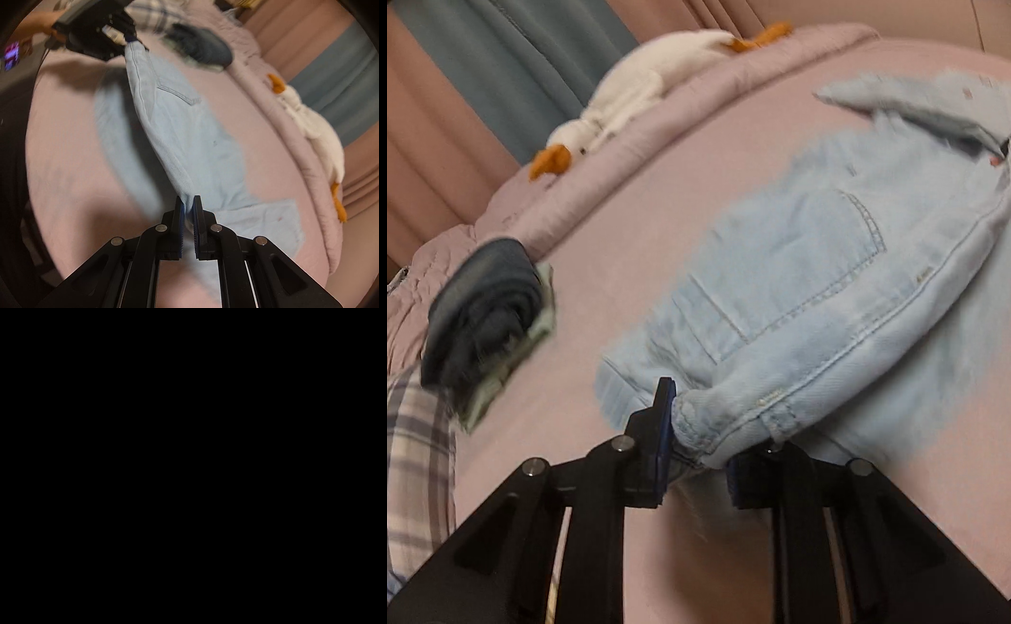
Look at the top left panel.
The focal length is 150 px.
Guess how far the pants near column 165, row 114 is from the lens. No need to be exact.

19 centimeters

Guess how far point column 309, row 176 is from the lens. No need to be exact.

40 centimeters

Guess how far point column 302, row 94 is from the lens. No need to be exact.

81 centimeters

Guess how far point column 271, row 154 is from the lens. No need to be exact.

36 centimeters

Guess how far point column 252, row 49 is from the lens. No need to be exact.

77 centimeters

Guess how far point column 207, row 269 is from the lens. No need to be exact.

16 centimeters

